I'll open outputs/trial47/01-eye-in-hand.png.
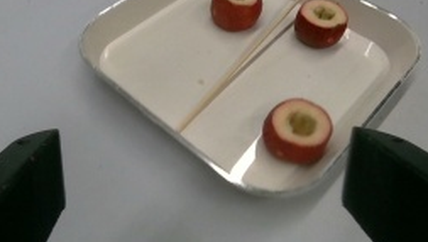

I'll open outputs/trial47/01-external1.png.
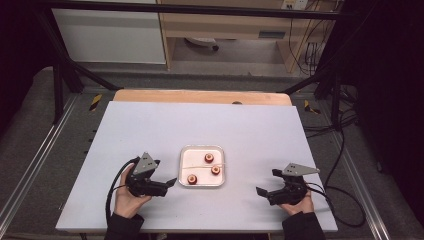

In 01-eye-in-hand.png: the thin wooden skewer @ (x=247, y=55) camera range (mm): 223
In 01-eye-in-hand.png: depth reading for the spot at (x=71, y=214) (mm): 157
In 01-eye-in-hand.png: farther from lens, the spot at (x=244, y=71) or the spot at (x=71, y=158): spot at (x=244, y=71)
